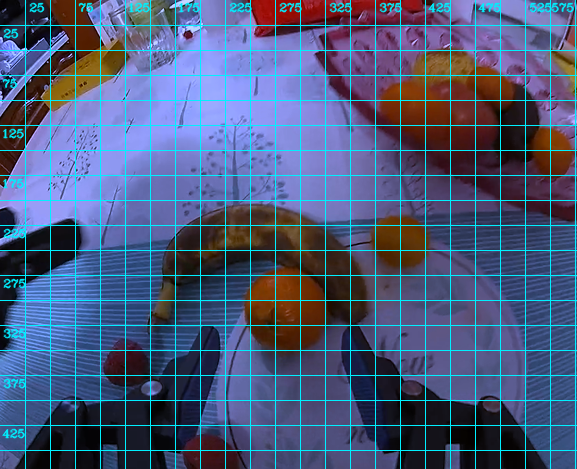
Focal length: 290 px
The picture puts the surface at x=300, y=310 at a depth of 5.3 inches.
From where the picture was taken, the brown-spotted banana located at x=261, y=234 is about 6.6 inches away.
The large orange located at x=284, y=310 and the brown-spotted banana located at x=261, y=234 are 2.0 inches apart.
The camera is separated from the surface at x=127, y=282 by 7.7 inches.
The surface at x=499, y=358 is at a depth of 5.4 inches.
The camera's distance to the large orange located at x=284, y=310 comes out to 5.3 inches.
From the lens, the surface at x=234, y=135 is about 9.9 inches away.
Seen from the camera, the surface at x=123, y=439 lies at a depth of 1.9 inches.
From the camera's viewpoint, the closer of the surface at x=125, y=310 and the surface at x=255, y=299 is the surface at x=255, y=299.
